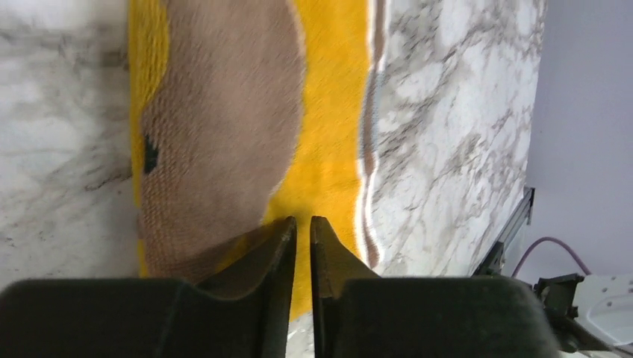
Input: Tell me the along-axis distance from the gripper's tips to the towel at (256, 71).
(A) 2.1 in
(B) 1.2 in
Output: B
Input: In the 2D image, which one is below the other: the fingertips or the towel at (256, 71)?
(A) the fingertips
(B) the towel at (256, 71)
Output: A
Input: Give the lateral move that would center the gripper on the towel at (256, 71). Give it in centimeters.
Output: left 1.6 cm
